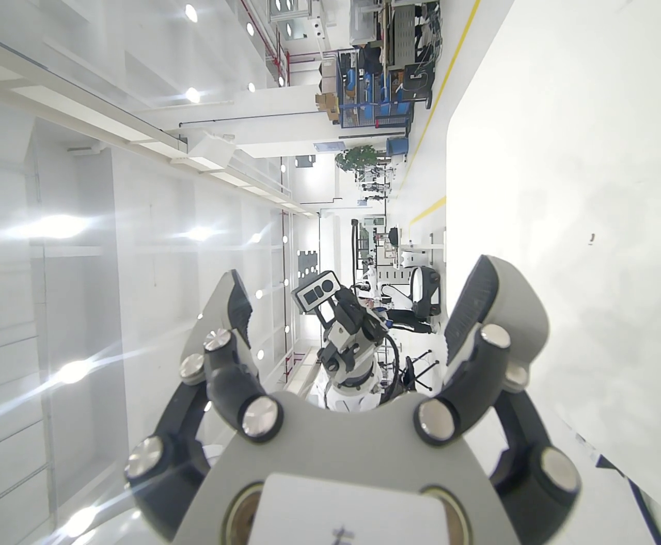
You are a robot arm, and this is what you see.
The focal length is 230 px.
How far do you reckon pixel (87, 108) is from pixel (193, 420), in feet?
It comes to 14.2 ft.

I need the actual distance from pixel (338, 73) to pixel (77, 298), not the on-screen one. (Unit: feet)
My estimate is 17.3 ft.

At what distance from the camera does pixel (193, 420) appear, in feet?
Looks like 0.2 ft.

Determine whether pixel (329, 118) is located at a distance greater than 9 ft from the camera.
Yes

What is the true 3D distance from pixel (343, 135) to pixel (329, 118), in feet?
I'd say 1.3 ft.

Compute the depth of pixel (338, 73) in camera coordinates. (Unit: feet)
About 13.9 ft.

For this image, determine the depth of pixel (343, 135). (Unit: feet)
Estimated at 15.2 ft.

